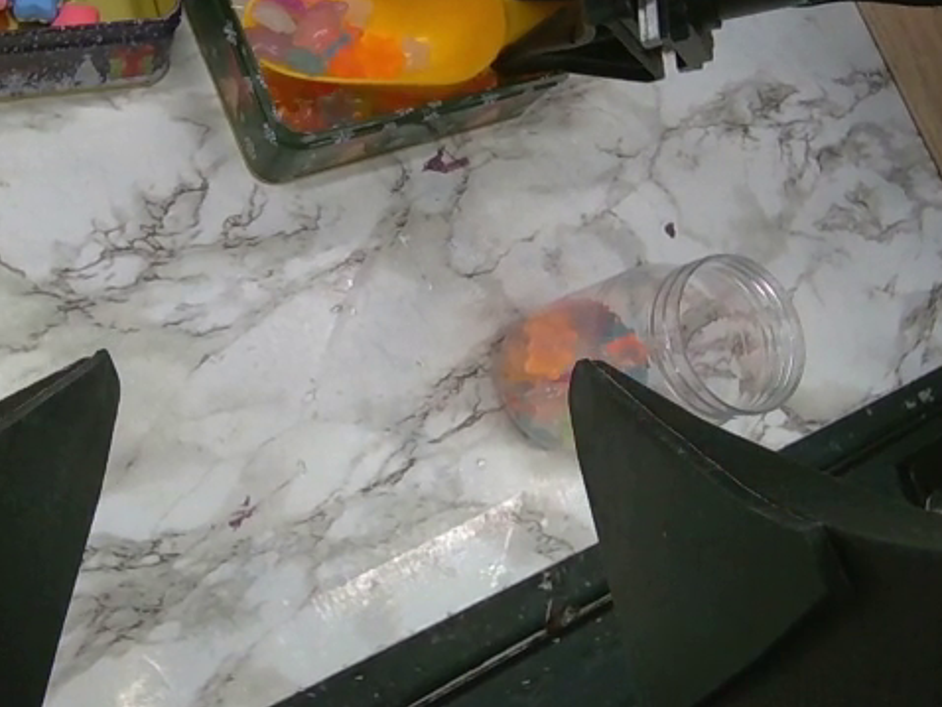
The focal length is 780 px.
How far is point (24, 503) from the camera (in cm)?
10.9
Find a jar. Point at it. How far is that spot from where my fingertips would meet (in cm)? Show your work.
Where the fingertips would meet: at (341, 377), depth ≈ 14.9 cm
Jar: at (667, 339), depth ≈ 27.9 cm
Ahead = object depth - fingertip depth = 27.9 - 14.9 = 13.0 cm
Right of the fingertips ≈ 11.2 cm
Down from the fingertips ≈ 0.3 cm
Total distance = √(ahead² + right² + down²) = √(13.0² + 11.2² + 0.3²) = 17.2 cm
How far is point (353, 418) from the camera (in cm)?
35.6
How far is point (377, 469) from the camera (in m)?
0.354
